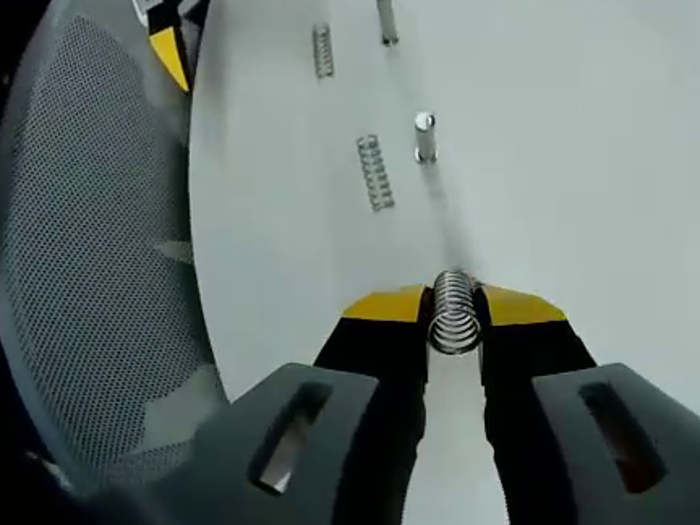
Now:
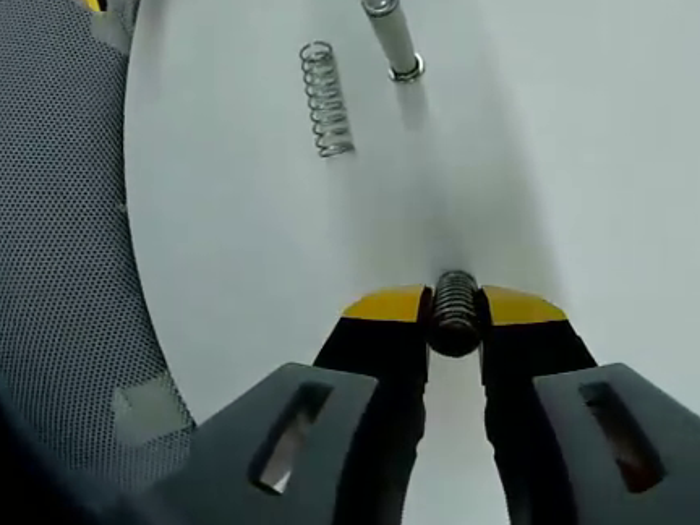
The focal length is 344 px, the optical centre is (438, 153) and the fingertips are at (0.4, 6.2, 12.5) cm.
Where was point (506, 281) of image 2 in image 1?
[505, 285]
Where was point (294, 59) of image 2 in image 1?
[348, 145]
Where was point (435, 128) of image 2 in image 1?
[448, 194]
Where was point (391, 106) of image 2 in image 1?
[418, 178]
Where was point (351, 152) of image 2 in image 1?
[391, 207]
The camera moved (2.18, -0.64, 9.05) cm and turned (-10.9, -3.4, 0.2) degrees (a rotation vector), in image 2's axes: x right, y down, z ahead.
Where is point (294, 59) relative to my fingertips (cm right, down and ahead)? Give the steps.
Match in image 1: (348, 145)
Lens distortion: too large to triangulate
Depth by eye ≈ 16.2 cm
Right of the camera ≈ -7.4 cm
Down from the camera ≈ -4.9 cm
Offset = (right, down, depth) - fingertips = (-7.4, -4.9, 16.2) - (0.4, 6.2, 12.5) = (-7.8, -11.1, 3.7) cm
Between the fingers? no
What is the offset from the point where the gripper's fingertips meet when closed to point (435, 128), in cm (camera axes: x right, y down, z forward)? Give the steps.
Match in image 1: (448, 194)
Lens distortion: small
Without the rotation = (448, 194) rotated by (10.9, 3.4, -0.2) degrees = (468, 128)
Parallax in x = 468 - 435 = 33 px
Pixels from centre = 468 - 438 = 30 px
Depth = (focal length × move right - pixels from centre × move ahead) / parallax = (344 × 2.18 - 30 × 9.05) / 33 = (749.92 - 271.5) / 33 = 478.42 / 33 = 14.5 cm
Right of the camera = (x - centre x) × depth / focal length = (435 - 438) × 14.5 / 344 = -0.1 cm
Down from the camera = (y - centre y) × depth / focal length = (128 - 153) × 14.5 / 344 = -1.1 cm
Offset = (right, down, depth) - fingertips = (-0.1, -1.1, 14.5) - (0.4, 6.2, 12.5) = (-0.5, -7.3, 2.0) cm
Between the fingers? no
